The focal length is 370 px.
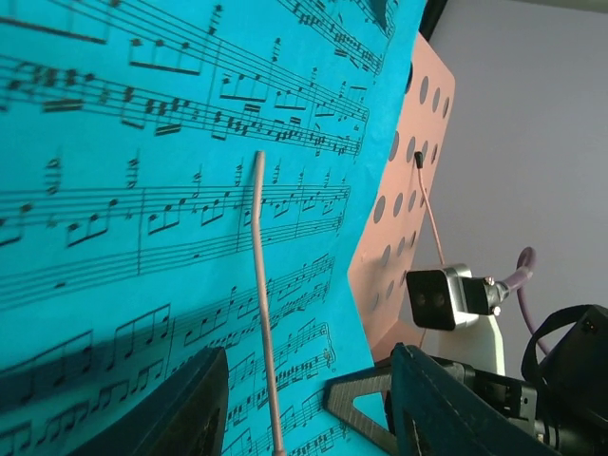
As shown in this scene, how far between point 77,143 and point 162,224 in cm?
3.0

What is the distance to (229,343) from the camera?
14.1cm

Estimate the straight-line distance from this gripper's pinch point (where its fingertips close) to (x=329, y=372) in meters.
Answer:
0.12

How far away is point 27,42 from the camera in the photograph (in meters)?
0.06

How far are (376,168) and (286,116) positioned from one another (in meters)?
0.09

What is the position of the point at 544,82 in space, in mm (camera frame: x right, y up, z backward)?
(436, 274, -676)

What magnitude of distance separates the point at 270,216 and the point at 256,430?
104 mm

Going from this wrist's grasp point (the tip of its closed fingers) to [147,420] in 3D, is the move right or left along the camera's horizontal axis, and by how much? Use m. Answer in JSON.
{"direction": "left", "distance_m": 0.026}

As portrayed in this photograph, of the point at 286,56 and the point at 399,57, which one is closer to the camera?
the point at 286,56

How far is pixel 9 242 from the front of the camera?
0.224 ft

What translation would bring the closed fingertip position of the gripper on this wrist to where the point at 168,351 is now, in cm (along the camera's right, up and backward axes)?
(-4.3, -0.2, -1.8)

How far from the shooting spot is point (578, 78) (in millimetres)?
650

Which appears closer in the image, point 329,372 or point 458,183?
point 329,372

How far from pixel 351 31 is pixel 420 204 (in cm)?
23.6

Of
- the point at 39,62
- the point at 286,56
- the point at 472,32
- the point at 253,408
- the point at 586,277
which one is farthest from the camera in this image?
the point at 472,32

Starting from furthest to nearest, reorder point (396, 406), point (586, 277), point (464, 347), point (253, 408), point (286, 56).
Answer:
point (586, 277) > point (464, 347) > point (253, 408) > point (286, 56) > point (396, 406)

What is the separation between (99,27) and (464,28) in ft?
2.75

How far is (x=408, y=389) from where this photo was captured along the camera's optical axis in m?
0.08

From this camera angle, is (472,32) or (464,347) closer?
(464,347)

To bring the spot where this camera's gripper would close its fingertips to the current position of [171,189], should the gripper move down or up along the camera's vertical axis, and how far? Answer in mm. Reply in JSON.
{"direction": "up", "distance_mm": 46}

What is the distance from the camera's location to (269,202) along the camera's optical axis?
138 millimetres

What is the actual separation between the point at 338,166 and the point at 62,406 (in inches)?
5.38

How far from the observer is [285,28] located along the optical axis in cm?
11.4

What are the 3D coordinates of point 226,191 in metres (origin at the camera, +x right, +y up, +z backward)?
(-0.025, 0.012, -0.115)

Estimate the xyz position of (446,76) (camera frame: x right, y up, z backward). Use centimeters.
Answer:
(11.9, 13.2, -31.5)

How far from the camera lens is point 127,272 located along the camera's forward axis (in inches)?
3.63

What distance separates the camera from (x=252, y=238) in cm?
12.7
